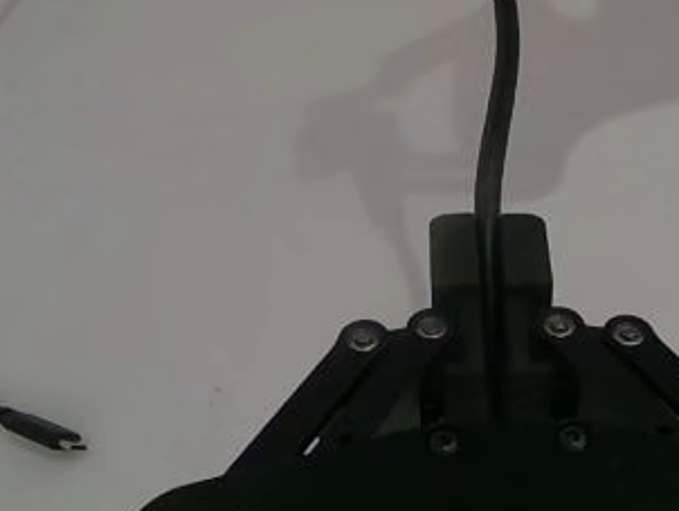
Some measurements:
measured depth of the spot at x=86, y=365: 0.34 m
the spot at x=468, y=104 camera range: 0.33 m
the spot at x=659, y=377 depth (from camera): 0.13 m
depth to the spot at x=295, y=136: 0.36 m
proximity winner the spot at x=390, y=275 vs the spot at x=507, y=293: the spot at x=507, y=293
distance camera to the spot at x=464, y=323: 0.15 m
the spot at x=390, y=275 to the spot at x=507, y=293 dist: 0.16 m
